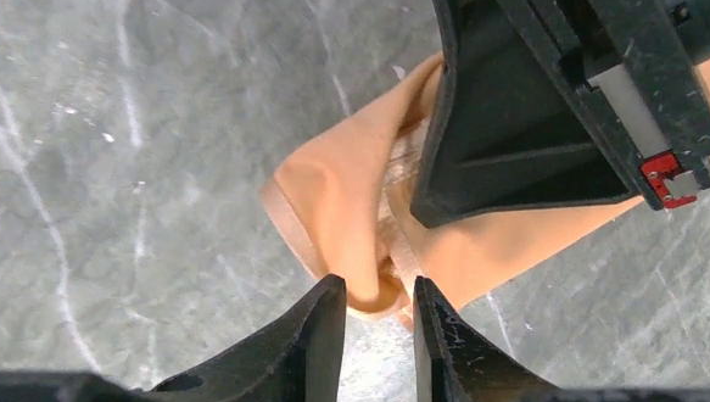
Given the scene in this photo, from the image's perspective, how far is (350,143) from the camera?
7.28 inches

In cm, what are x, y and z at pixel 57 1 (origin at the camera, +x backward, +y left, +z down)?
(-19.5, 10.3, -6.9)

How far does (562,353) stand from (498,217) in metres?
0.078

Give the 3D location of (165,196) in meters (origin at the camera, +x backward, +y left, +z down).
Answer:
(-0.210, 0.073, -0.001)

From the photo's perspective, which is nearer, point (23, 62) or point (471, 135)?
point (471, 135)

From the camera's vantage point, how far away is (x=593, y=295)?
21.9 cm

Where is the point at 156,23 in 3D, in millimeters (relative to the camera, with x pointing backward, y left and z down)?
(-196, 70, -63)

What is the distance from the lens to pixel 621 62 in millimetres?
104

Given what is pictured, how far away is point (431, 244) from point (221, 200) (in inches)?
3.30

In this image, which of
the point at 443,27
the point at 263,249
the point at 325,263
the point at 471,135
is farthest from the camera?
the point at 263,249

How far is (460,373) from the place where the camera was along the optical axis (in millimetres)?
77

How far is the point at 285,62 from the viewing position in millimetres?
198

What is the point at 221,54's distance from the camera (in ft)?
0.650

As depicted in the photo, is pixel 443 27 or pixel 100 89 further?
pixel 100 89

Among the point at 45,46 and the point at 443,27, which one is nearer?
the point at 443,27

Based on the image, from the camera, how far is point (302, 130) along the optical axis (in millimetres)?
204

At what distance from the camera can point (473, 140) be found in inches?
6.15

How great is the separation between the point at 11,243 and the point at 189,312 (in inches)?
2.84

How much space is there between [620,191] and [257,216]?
0.133 metres

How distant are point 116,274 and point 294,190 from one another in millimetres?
87

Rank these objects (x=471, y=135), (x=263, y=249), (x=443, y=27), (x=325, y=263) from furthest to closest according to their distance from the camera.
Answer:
(x=263, y=249), (x=325, y=263), (x=471, y=135), (x=443, y=27)

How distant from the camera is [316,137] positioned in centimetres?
20.4

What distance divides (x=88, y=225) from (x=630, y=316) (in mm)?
229
